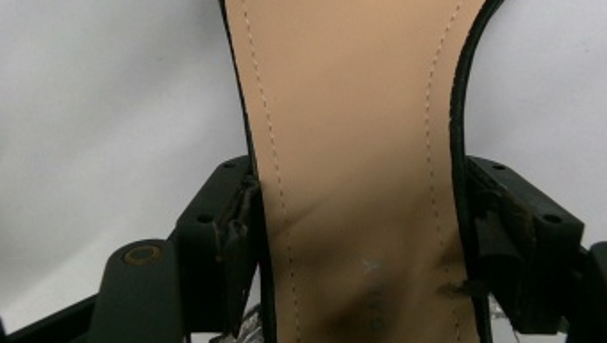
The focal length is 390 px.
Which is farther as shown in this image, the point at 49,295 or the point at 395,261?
the point at 49,295

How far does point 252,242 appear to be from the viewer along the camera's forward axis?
8.2 cm

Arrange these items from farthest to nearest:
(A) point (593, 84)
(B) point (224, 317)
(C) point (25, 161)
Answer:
(C) point (25, 161)
(A) point (593, 84)
(B) point (224, 317)

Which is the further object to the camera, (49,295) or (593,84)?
(49,295)

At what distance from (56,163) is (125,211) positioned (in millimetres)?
26

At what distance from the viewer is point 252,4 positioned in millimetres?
78

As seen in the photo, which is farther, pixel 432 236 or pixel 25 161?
pixel 25 161

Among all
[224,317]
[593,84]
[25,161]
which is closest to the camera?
[224,317]

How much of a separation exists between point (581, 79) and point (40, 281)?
19.1 centimetres

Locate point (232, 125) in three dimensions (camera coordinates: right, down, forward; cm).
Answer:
(-2.1, -1.4, 12.0)

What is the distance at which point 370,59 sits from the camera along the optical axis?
0.08m

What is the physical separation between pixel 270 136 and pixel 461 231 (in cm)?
4.4

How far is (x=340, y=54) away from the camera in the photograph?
0.08 m

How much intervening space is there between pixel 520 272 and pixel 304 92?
0.05 m

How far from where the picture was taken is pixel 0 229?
0.455ft

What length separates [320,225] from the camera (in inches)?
3.16

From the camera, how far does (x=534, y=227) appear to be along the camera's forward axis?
0.07 meters

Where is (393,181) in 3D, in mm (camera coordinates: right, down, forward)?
(18, 2, 78)

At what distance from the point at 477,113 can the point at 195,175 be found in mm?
89

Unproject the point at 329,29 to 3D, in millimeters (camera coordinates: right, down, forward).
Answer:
(5, -29, 77)

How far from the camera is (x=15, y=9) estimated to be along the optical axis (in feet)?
0.38

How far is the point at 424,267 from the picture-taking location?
0.08 meters

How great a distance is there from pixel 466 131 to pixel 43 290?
15.7 centimetres
